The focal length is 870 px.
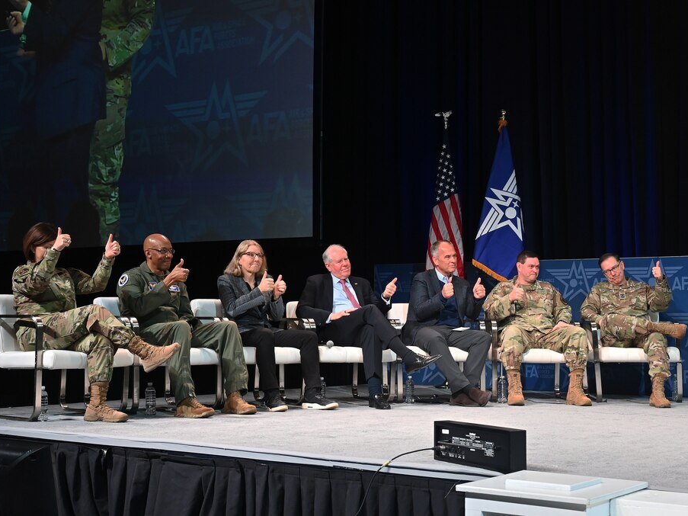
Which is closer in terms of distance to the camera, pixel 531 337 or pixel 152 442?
pixel 152 442

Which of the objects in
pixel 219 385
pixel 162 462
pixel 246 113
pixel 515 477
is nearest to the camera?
pixel 515 477

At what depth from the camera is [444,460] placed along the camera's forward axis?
110 inches

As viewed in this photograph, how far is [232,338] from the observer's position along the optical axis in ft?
15.7

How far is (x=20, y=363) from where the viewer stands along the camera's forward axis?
429cm

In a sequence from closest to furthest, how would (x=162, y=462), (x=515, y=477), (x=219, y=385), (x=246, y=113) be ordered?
(x=515, y=477) < (x=162, y=462) < (x=219, y=385) < (x=246, y=113)

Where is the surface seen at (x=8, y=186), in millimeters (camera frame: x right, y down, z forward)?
(-2872, -614, 7371)

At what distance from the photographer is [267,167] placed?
21.5 ft

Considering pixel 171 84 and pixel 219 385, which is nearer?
pixel 219 385

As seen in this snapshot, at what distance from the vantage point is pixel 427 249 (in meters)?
7.71

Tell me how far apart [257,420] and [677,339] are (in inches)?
126

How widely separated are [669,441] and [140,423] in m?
2.40

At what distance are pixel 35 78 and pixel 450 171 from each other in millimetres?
3595

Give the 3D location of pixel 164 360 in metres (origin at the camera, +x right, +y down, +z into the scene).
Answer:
(-0.92, 0.53, 4.45)

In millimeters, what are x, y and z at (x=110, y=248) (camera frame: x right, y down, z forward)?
(-1237, -52, 4562)

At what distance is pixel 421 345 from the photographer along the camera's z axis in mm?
5550

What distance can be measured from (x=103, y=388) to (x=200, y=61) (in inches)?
132

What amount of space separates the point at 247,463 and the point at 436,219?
4.46 metres

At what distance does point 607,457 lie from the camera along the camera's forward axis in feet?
10.2

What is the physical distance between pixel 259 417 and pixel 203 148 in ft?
9.45

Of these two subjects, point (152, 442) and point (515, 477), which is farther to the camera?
point (152, 442)

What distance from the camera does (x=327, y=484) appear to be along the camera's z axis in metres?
2.86

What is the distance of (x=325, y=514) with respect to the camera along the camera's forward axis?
285cm
